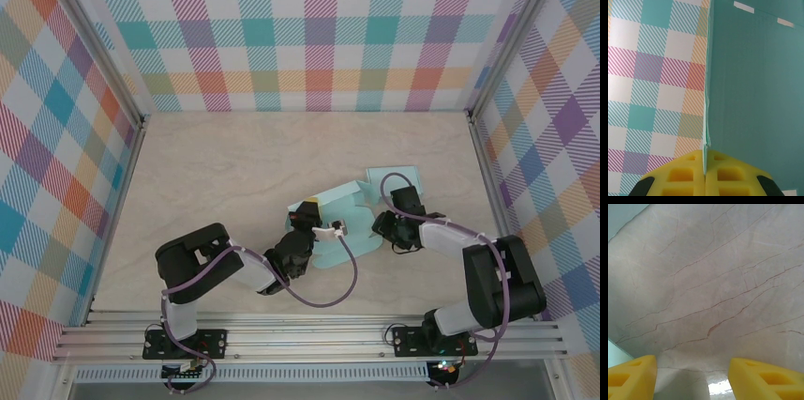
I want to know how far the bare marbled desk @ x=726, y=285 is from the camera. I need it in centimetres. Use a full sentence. The distance between the lens and the bare marbled desk @ x=726, y=285 is 8.8 cm.
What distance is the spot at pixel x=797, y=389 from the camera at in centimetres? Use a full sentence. The camera depth at the spot at pixel x=797, y=389 is 6.0 cm.
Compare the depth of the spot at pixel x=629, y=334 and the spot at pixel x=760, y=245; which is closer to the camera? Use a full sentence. Comparing the spot at pixel x=629, y=334 and the spot at pixel x=760, y=245, the smaller distance from the camera belongs to the spot at pixel x=760, y=245.
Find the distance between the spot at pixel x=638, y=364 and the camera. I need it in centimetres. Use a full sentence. Relative to the camera, the spot at pixel x=638, y=364 sits at a depth of 7.8 cm.
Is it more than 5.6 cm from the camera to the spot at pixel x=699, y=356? Yep
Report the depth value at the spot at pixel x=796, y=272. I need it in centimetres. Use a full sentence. The picture puts the spot at pixel x=796, y=272 at a depth of 7.8 cm.
